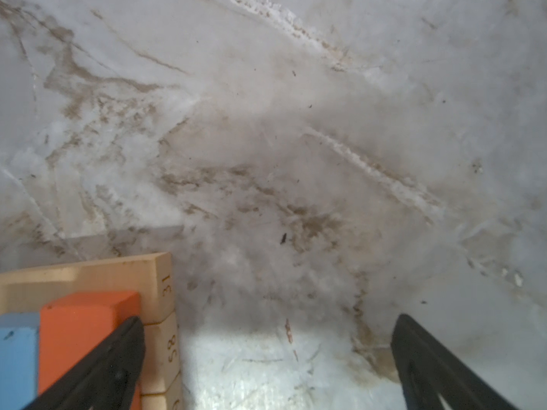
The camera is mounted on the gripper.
Does the tan cube seen at 22,290 sit on the left-hand side of the gripper in this picture? Yep
need to line up on the light blue block seen at 2,341, how much each way 9.5 cm left, 0.3 cm down
Could you estimate how far the orange block seen at 79,319 is from the camera? About 9.2 cm
Robot, how far up or down in your own frame do you need to shift to line up with the orange block seen at 79,319? 0.6 cm up
